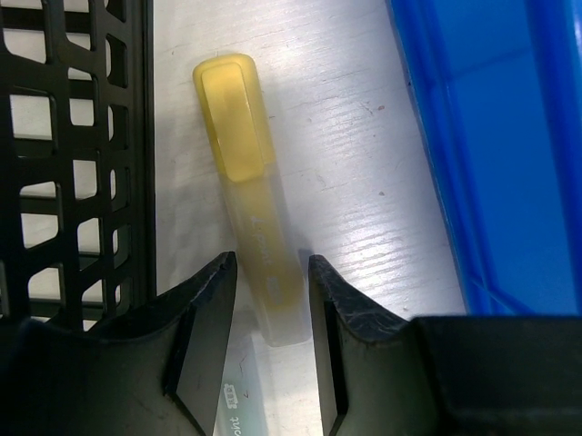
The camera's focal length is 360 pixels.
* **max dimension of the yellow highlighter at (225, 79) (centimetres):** 11.8
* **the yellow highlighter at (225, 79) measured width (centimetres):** 2.2
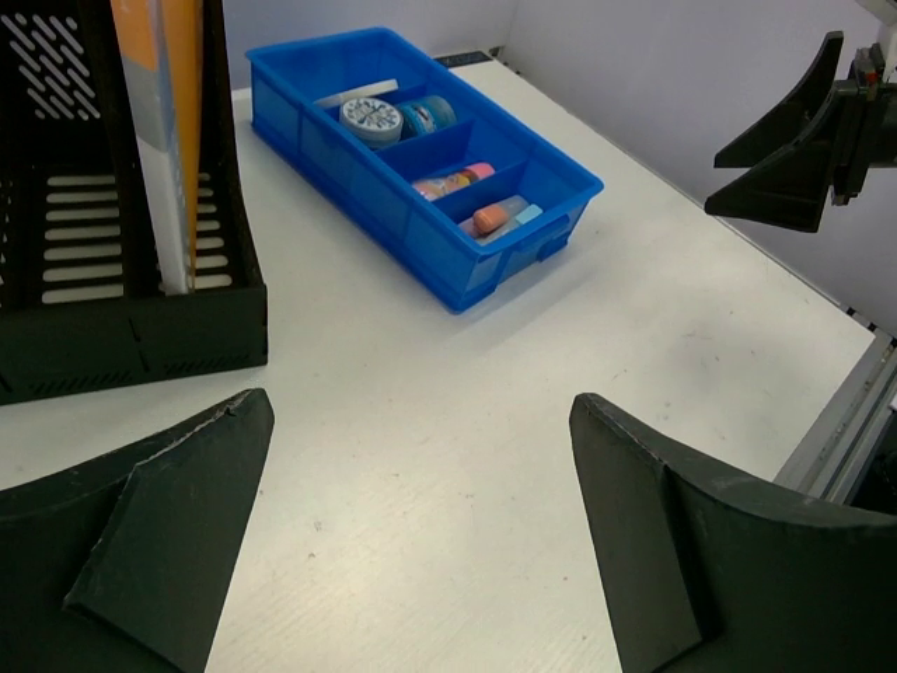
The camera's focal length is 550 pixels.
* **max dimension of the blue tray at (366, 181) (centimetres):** 36.9
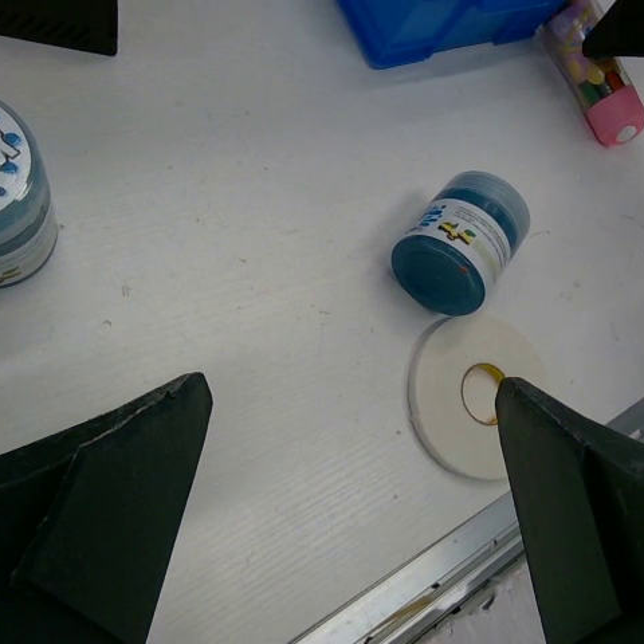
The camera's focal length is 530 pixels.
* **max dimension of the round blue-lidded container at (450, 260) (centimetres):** 9.2
